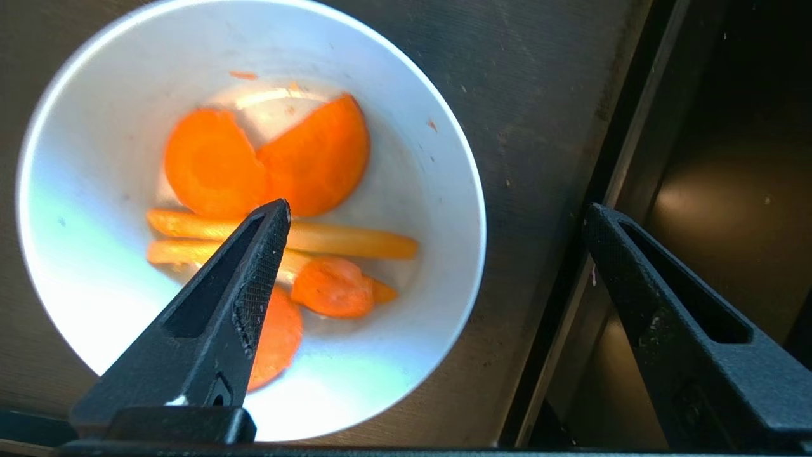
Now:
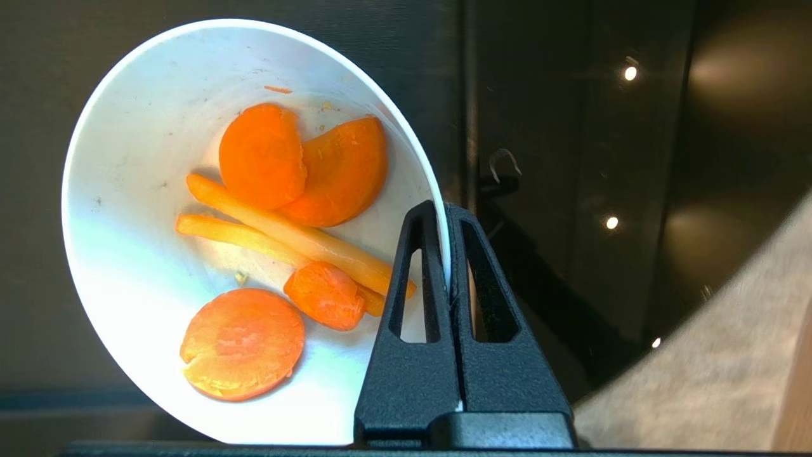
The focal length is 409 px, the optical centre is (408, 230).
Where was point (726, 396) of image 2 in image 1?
out of view
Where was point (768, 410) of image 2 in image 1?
out of view
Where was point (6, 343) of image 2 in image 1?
out of view
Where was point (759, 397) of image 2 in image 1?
out of view
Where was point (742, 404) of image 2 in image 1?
out of view
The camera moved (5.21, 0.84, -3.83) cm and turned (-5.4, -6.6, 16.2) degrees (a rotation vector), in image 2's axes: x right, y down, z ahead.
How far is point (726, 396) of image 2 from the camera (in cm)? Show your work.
Match in image 1: out of view, so can't triangulate
Depth ≈ 73.6 cm
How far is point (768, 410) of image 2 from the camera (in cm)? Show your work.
Match in image 1: out of view, so can't triangulate
Depth ≈ 74.6 cm
